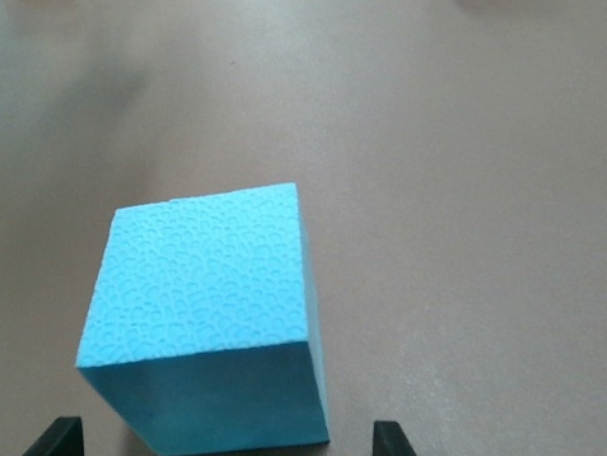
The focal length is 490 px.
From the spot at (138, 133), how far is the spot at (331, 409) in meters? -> approx. 0.214 m
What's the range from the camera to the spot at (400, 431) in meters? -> approx. 0.138 m
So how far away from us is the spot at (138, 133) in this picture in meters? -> approx. 0.305 m
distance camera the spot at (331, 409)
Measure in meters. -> approx. 0.171 m
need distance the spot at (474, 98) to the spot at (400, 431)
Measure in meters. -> approx. 0.205 m
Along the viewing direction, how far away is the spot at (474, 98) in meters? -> approx. 0.283 m
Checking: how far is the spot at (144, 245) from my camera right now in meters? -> approx. 0.148 m
